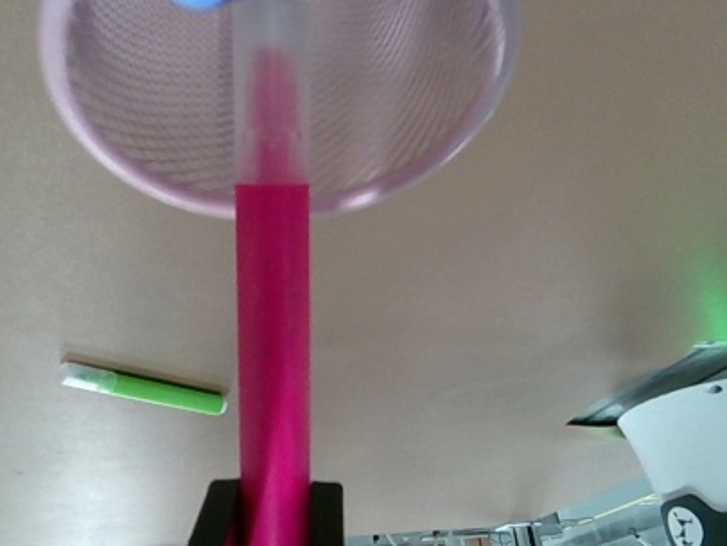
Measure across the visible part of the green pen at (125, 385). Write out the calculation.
Physical span: about 12.5 cm
Edge pixels: (63, 372), (225, 406)
Span in pixels = sqrt((225 - 63)^2 + (406 - 372)^2) = 166 px
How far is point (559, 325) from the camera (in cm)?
48.5
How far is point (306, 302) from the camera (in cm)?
13.2
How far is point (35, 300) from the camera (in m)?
0.387
